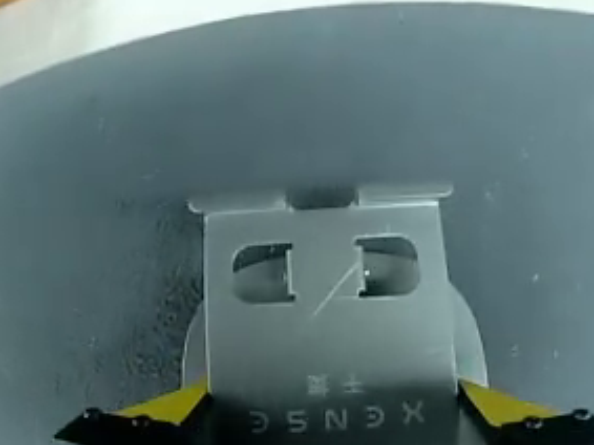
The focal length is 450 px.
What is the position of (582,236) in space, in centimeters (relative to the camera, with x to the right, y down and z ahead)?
(9.7, 0.4, 12.8)

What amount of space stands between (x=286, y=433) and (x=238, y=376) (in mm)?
17

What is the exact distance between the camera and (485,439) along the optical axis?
0.07m

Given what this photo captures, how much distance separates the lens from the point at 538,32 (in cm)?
14.1

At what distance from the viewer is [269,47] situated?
14.9 cm

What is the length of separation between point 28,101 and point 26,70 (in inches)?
46.23

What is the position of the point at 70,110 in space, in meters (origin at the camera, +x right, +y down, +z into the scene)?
(-0.089, -0.044, 0.154)

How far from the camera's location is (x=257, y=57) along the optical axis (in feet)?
0.49

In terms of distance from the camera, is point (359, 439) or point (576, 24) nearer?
point (359, 439)

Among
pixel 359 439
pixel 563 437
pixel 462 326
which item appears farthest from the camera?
pixel 462 326

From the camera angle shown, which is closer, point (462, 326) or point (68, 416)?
point (462, 326)

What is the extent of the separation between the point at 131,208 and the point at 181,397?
0.240ft

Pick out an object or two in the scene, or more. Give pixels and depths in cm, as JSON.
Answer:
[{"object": "metal stand", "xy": [330, 309], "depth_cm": 10.3}]

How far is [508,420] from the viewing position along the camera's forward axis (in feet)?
0.25

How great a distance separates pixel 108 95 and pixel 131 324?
8.4 cm

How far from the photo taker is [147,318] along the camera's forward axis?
0.14m

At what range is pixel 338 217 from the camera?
4.32 inches

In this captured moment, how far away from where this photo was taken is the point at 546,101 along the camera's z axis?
0.14m
